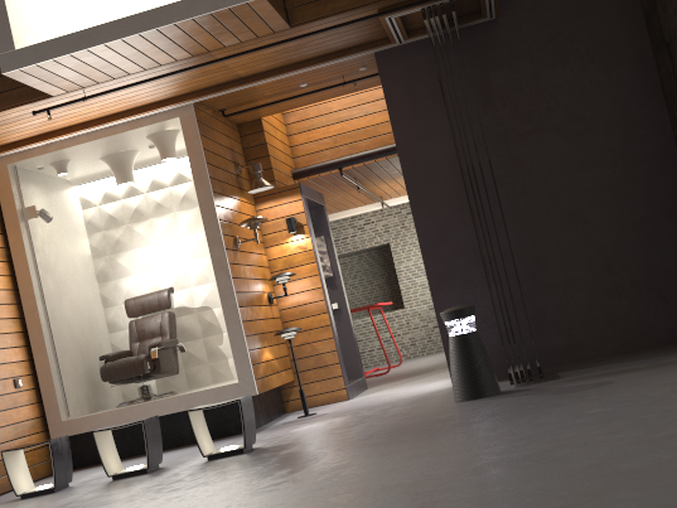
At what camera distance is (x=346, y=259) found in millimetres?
20374

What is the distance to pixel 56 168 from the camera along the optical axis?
35.2 ft

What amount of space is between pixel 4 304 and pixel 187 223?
2383mm

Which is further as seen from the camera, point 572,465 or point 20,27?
point 20,27

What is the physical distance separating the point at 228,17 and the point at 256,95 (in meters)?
2.63

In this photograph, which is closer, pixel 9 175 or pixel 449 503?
pixel 449 503

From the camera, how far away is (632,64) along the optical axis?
9.60 m

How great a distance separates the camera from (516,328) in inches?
381

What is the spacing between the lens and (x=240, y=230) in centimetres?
1073

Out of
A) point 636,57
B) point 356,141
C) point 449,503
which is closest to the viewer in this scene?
point 449,503

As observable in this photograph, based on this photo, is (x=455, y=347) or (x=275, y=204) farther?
(x=275, y=204)

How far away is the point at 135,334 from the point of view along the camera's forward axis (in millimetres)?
11343

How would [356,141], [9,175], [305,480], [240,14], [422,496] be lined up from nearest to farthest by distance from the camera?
[422,496]
[305,480]
[240,14]
[9,175]
[356,141]

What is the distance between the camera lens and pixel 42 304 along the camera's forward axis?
1033 cm

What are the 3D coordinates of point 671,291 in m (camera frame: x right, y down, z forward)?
(2.77, 0.32, 9.49)

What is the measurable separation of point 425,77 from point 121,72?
8.93ft

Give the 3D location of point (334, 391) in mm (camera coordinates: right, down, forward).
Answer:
(-41, 1421, 11522)

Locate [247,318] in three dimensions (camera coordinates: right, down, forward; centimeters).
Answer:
(-83, 59, 1018)

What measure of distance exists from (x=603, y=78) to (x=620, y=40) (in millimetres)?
346

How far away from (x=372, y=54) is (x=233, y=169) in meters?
1.91

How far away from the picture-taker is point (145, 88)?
9383 mm

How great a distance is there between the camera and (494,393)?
27.1ft

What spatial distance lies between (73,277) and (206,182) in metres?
2.15
